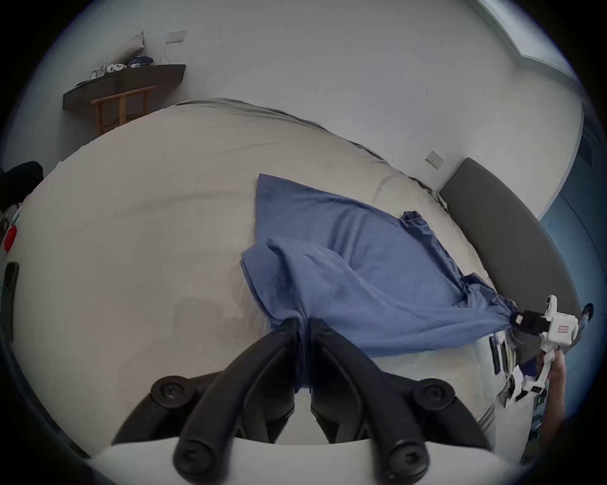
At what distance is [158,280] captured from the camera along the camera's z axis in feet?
0.548

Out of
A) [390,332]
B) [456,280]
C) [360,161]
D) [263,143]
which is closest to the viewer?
[390,332]

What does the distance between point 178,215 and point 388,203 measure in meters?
0.493

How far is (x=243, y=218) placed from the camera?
0.271 meters

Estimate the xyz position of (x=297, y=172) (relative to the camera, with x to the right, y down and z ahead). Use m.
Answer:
(-0.017, -0.173, 0.419)

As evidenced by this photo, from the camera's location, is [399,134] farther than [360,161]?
Yes

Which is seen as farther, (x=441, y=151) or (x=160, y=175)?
(x=441, y=151)

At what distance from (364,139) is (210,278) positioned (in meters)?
1.316

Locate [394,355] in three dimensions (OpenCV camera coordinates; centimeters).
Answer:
(11.6, 14.6, 18.4)

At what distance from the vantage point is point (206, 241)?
0.734 ft

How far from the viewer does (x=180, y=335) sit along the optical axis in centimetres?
14.1

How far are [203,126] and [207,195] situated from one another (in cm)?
48.8

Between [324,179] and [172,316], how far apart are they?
421mm

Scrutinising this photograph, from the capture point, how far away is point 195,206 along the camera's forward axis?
0.258m

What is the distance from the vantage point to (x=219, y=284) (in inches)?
7.59

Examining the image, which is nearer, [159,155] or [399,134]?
[159,155]

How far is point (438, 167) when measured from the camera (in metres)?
1.146

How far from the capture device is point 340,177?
1.551ft

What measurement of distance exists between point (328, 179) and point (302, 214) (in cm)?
18.9

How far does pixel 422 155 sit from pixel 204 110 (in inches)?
60.09

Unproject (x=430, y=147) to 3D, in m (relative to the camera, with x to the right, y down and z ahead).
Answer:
(0.983, -0.743, 1.044)

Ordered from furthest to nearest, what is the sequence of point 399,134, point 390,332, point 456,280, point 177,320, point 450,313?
point 399,134, point 456,280, point 450,313, point 390,332, point 177,320

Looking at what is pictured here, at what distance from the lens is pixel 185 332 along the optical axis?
0.476 feet
